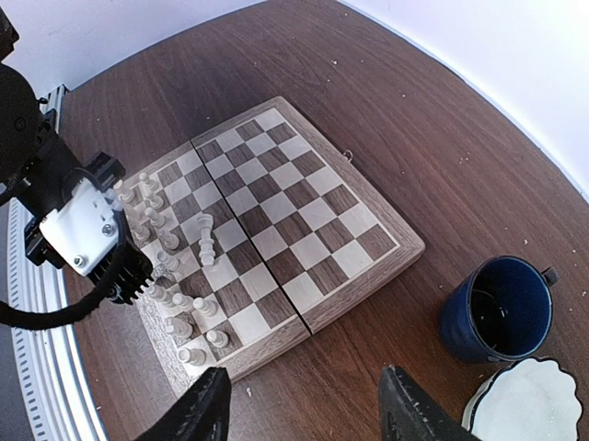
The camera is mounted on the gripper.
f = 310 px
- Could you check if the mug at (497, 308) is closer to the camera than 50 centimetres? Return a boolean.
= true
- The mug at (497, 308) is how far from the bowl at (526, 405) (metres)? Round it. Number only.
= 0.11
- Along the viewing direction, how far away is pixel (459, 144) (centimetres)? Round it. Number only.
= 39
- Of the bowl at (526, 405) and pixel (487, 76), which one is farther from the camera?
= pixel (487, 76)
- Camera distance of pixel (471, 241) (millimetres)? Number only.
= 322
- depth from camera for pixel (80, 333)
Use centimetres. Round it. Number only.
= 30
